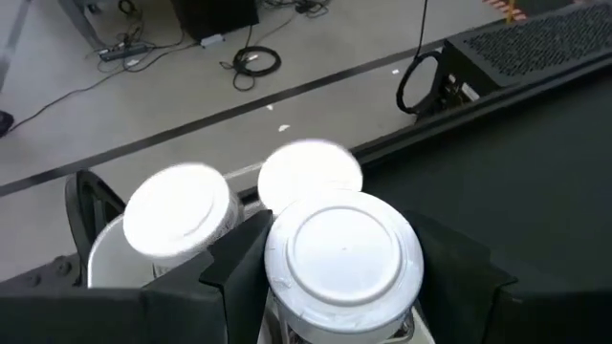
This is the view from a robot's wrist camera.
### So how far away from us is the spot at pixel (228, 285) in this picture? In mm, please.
The spot at pixel (228, 285) sits about 63 mm away.

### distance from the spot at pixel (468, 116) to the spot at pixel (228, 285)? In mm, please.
Estimated: 285 mm.

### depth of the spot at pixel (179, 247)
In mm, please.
Somewhere near 115 mm.

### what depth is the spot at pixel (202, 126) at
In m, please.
Somewhere near 1.585 m.

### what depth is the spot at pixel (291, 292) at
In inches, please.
3.2 in.

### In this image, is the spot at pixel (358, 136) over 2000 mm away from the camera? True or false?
False

